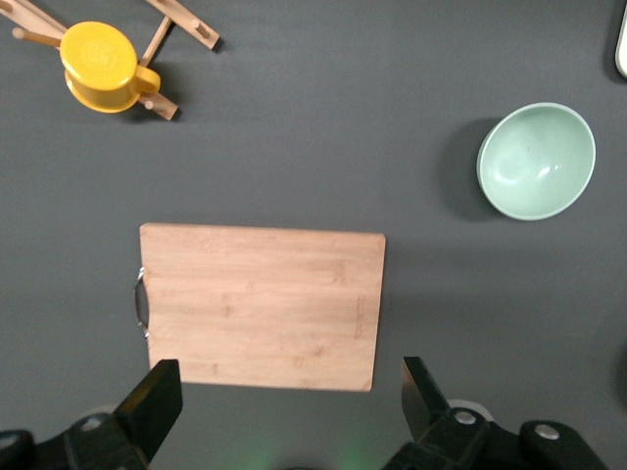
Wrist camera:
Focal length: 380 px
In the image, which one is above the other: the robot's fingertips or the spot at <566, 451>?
The robot's fingertips appear above the spot at <566, 451> in the image.
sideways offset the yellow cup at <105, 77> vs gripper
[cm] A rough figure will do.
It comes to 20 centimeters to the left.
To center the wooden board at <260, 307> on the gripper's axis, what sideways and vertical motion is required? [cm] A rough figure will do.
Move the gripper 7 centimeters to the left and 7 centimeters down.
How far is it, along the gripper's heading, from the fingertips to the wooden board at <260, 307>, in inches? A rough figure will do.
14 inches along the approach axis.
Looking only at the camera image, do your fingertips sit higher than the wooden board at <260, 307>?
No.
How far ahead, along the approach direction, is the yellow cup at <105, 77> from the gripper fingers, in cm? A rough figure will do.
The yellow cup at <105, 77> is 23 centimeters ahead.
